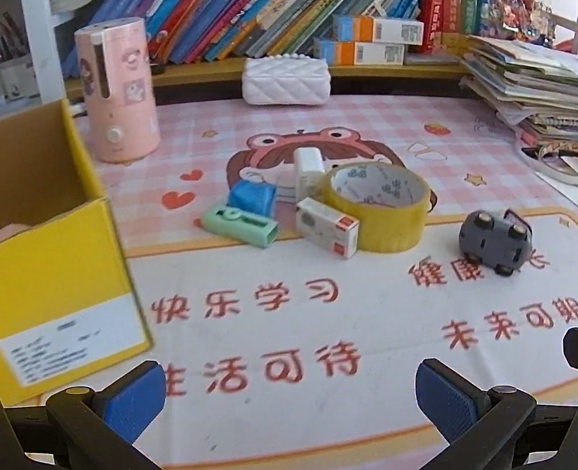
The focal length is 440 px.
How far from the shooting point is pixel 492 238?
12.92 inches

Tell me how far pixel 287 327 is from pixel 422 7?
65.9 centimetres

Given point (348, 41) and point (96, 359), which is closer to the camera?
point (96, 359)

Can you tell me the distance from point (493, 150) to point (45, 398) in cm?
56.2

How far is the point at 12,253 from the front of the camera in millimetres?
189

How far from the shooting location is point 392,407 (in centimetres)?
24.3

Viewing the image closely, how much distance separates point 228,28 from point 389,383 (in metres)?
0.633

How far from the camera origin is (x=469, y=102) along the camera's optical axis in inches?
26.91

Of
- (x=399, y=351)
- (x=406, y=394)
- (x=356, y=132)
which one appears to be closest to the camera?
(x=406, y=394)

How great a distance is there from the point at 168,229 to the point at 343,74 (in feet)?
1.435

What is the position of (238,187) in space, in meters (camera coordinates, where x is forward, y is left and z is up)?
(0.397, 0.045, 0.043)

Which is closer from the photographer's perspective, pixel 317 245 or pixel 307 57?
pixel 317 245

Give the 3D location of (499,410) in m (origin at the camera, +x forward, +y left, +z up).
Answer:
(0.081, -0.045, -0.037)

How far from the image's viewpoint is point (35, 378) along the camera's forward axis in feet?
0.766

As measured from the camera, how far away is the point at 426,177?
1.520 feet

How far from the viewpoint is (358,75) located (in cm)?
68.4

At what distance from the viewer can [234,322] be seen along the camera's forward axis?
30.0 cm

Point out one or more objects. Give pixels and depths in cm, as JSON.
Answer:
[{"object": "grey toy car", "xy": [494, 242], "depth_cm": 32.8}, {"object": "pink cylinder", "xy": [117, 88], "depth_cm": 44.3}, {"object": "mint green block", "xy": [241, 226], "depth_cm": 36.5}, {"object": "white quilted case", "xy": [286, 79], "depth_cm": 59.1}]
